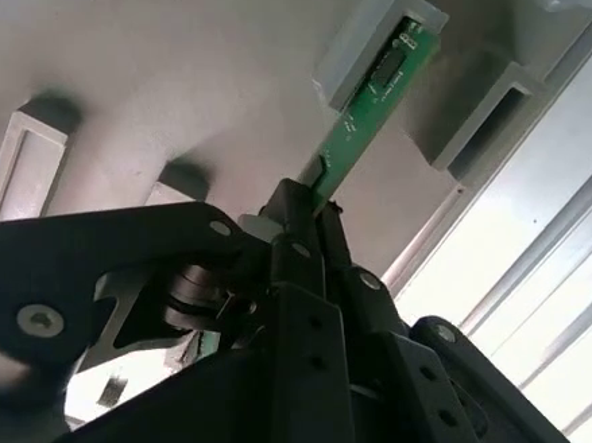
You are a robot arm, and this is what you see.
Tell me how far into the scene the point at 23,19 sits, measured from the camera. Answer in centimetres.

15.6cm

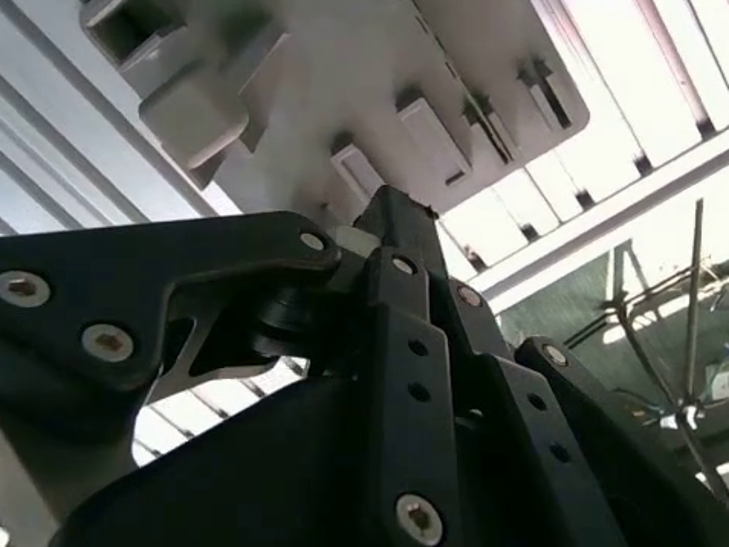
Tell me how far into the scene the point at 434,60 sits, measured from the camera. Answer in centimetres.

33.0cm

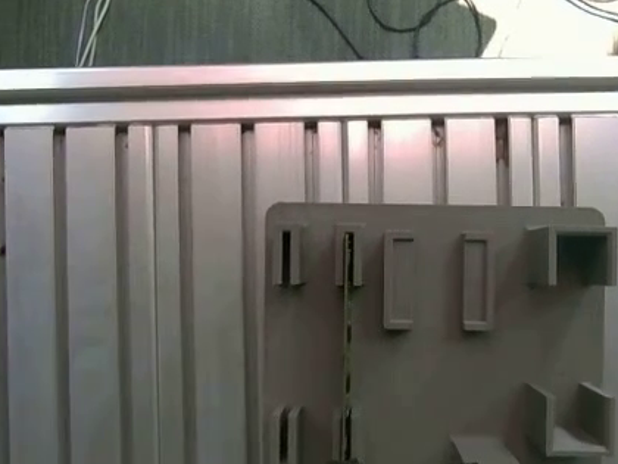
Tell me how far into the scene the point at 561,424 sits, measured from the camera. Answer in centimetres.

33.1cm

